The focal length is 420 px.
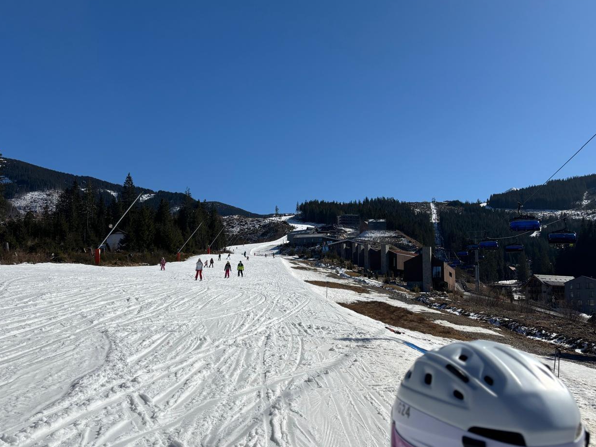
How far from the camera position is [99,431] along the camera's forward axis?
15.4 feet

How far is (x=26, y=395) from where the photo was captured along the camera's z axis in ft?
18.7

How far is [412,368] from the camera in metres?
1.78

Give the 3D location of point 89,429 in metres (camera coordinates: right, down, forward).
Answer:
(-2.38, 2.36, 4.74)

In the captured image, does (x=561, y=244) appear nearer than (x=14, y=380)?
No

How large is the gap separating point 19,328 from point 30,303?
3.01m

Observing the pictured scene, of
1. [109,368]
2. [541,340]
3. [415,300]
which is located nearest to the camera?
[109,368]

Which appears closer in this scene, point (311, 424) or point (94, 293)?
point (311, 424)

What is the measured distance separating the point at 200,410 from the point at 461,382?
474cm

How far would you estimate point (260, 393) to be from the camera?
21.1ft

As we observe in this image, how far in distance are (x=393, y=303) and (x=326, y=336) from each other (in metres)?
17.7

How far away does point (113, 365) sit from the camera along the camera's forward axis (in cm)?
729

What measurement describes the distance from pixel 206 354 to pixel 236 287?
15.0 metres

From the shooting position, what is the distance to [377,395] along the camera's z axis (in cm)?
677

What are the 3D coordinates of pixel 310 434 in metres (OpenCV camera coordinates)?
(0.15, 2.58, 4.99)

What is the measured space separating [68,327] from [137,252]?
48.2m

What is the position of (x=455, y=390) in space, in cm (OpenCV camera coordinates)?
(64, 68, 165)

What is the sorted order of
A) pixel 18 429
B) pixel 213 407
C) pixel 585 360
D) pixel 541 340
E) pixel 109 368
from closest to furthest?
pixel 18 429
pixel 213 407
pixel 109 368
pixel 585 360
pixel 541 340

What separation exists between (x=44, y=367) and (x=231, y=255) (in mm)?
72916

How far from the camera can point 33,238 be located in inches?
2764

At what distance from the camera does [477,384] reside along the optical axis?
1.61m

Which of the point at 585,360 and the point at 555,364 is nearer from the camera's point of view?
the point at 555,364

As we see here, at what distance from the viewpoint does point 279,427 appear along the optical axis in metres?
5.10
